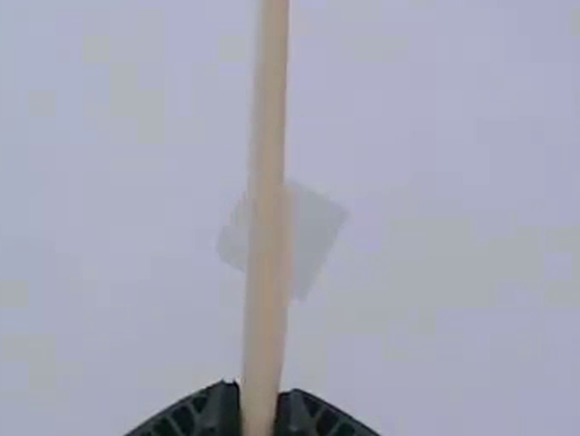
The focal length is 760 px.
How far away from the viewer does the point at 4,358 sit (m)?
Roughly 0.388 m.

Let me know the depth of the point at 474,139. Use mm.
Maybe 414 mm.

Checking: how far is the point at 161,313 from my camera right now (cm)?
I'd estimate 39.9 cm.

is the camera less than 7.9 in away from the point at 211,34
No

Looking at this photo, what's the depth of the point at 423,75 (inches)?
16.3 in or so.

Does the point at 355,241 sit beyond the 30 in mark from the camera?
No

